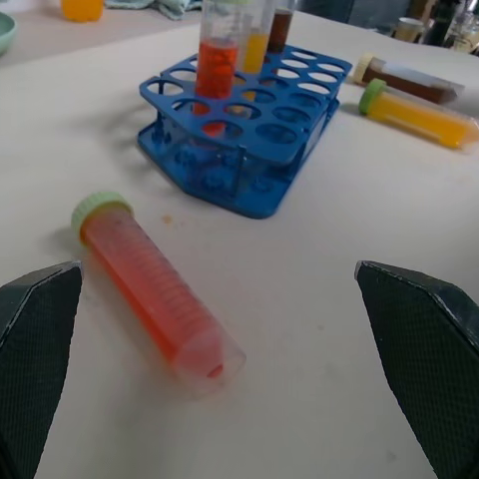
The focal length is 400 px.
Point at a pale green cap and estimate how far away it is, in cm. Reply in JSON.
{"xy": [376, 87], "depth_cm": 39.2}
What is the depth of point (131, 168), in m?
0.289
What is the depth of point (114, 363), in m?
0.165
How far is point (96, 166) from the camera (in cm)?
28.5
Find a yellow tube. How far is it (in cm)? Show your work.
Location: (414, 115)
Edges: (364, 94), (477, 141)
Apparent size = sqrt((477 - 364)^2 + (141 - 94)^2) = 122 px
Physical size: about 11.0 cm
Distance from the camera = focal length * physical size / apparent size = 400 * 11.0 / 122 = 36.1 cm
